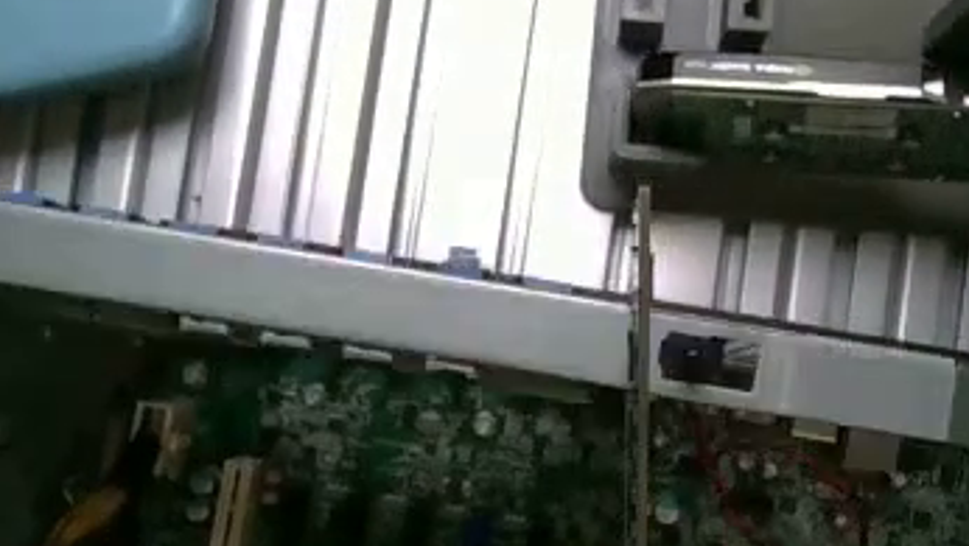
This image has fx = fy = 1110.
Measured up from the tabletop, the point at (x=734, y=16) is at 3 centimeters.
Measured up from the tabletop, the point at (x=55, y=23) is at 4 centimeters.
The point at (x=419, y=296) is 17 centimeters above the tabletop.
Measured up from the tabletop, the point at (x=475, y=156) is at 0 centimeters.
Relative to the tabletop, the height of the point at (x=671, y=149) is 4 centimeters.
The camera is 39 centimeters above the tabletop.
